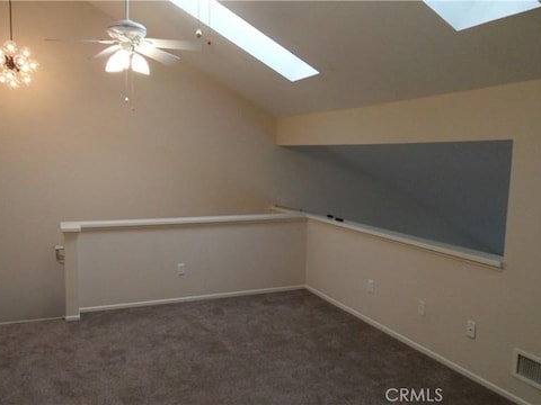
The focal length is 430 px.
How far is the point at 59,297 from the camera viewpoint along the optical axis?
5259 mm

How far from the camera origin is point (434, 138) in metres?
3.57

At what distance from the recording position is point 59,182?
5.05 meters

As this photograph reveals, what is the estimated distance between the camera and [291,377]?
10.2 ft

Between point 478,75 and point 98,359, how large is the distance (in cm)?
344

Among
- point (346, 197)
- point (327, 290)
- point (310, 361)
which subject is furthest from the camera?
point (346, 197)

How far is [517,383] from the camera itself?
294 cm

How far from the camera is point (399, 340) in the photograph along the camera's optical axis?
3800mm

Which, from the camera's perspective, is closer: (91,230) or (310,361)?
(310,361)

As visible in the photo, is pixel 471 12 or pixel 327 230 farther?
pixel 327 230

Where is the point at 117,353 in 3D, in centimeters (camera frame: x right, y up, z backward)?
(-121, -120, -332)

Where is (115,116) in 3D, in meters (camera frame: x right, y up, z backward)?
(-1.95, 1.08, -5.25)

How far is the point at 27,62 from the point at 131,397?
3708mm

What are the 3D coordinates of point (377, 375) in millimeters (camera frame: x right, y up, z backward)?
(772, -1265, -3205)

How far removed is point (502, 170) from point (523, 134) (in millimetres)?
1969

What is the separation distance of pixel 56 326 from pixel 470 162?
4.47 metres

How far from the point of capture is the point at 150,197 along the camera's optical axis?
5.54 m

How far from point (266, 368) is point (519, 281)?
71.7 inches

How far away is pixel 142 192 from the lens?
549cm

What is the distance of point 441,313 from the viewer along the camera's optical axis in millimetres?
3453

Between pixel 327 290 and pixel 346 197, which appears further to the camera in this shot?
pixel 346 197

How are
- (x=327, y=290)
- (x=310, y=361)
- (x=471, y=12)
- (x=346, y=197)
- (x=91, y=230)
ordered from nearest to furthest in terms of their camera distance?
(x=471, y=12) → (x=310, y=361) → (x=91, y=230) → (x=327, y=290) → (x=346, y=197)

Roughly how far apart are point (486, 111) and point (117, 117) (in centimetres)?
406
